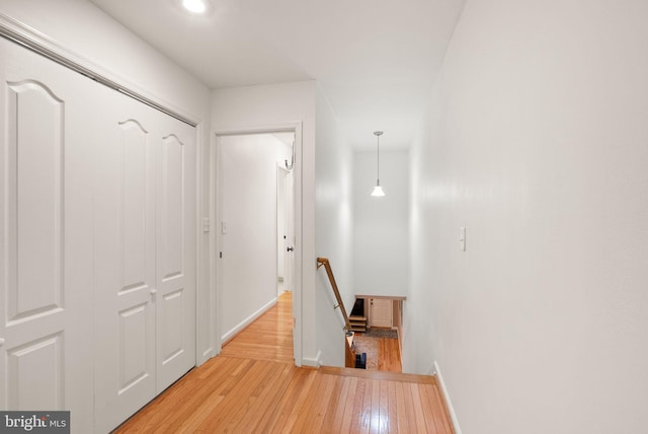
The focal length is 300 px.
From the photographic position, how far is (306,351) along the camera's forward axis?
2666 millimetres

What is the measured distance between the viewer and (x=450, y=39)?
207cm

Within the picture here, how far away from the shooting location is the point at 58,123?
1543mm

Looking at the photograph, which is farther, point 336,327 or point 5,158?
point 336,327

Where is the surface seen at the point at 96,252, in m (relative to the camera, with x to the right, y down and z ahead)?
(-1.31, 0.21, 1.75)

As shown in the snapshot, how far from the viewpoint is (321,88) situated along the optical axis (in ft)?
9.49

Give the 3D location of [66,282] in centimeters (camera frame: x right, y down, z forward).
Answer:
(-134, 34, 157)

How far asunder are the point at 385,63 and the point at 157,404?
3.06m

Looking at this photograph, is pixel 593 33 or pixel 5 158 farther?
pixel 5 158

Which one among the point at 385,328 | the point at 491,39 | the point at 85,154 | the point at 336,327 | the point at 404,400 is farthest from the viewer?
the point at 385,328

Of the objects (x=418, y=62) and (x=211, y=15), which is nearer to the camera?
(x=211, y=15)

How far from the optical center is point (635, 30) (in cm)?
54

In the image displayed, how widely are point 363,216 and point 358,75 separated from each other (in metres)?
3.69

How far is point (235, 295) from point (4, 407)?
2160mm

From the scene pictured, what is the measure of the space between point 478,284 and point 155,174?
216 cm

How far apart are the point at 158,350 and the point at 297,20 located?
2451 millimetres

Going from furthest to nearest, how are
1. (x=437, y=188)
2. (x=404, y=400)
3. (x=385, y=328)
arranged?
(x=385, y=328)
(x=437, y=188)
(x=404, y=400)

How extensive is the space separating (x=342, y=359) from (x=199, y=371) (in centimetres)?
207

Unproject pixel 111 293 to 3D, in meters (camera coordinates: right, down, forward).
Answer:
(-1.29, 0.46, 1.84)

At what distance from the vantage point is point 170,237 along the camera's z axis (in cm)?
234

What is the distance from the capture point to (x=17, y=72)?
4.50 ft

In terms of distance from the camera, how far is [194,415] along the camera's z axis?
1997 mm

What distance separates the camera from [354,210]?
239 inches
